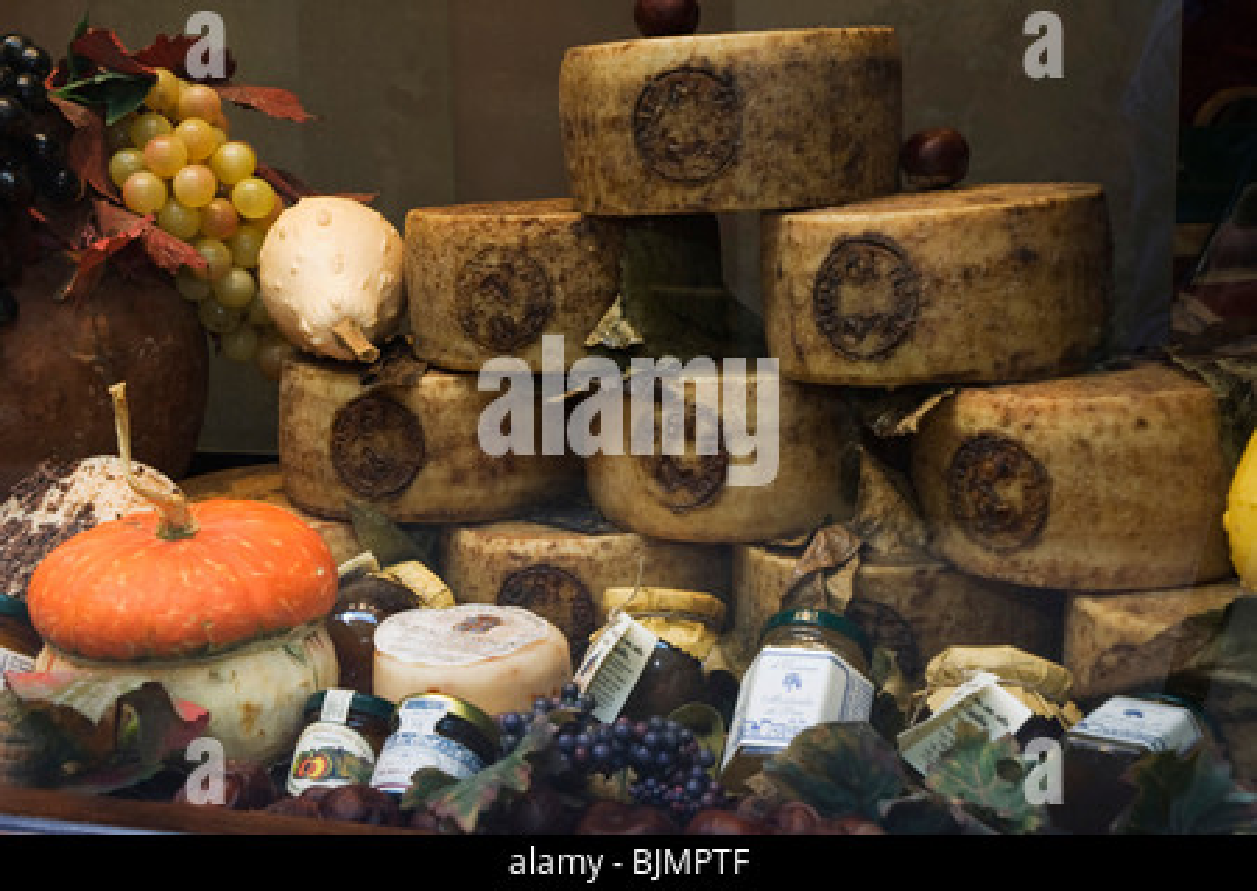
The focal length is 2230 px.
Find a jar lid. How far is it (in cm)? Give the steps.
Location: (822, 624)
Edges: (769, 618), (867, 635)
Apparent span = √((867 − 769)² + (635 − 618)²) = 99 px
True span ≈ 5.3 cm
Distance from the camera = focal length × true span / apparent span = 2230 × 5.3 / 99 = 119.4 cm
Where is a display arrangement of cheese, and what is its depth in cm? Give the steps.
Location: (939, 286)
Edges: (763, 303), (1107, 269)
Apparent span = √((1107 − 763)² + (303 − 269)²) = 346 px
True span ≈ 18.7 cm
Distance from the camera = focal length × true span / apparent span = 2230 × 18.7 / 346 = 120.5 cm
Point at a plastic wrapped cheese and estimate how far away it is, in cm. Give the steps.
Location: (470, 654)
Edges: (375, 652), (571, 660)
Apparent span = √((571 − 375)² + (660 − 652)²) = 196 px
True span ≈ 10.8 cm
Distance from the camera = focal length × true span / apparent span = 2230 × 10.8 / 196 = 122.9 cm
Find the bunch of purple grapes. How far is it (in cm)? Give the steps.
Location: (627, 749)
Edges: (498, 716), (727, 797)
Apparent span = √((727 − 498)² + (797 − 716)²) = 243 px
True span ≈ 12.2 cm
Distance from the camera = focal length × true span / apparent span = 2230 × 12.2 / 243 = 112.0 cm
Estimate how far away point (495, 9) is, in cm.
115.8
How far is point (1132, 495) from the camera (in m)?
1.168
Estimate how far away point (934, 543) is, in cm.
119.3
